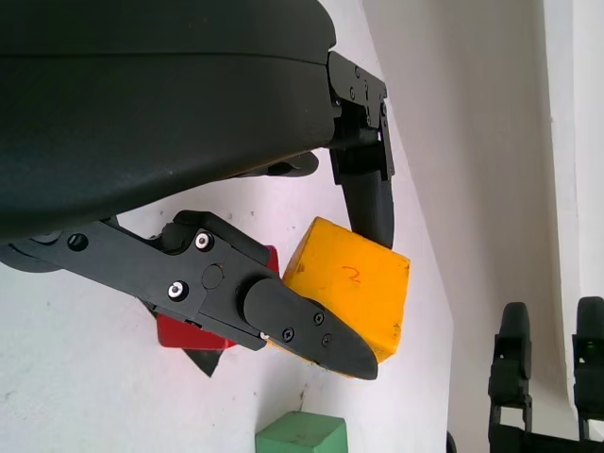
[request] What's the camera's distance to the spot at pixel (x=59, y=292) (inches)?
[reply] Approximately 5.5 in.
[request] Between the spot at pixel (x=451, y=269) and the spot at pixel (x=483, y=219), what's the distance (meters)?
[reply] Estimated: 0.113 m.
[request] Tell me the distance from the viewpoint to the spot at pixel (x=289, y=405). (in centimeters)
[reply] Looks like 25.9 cm.
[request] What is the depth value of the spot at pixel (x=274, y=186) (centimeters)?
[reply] I'd say 25.9 cm.
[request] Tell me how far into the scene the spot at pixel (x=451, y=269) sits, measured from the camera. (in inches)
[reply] Looks like 24.9 in.
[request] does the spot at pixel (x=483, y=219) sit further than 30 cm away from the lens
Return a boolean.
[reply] True
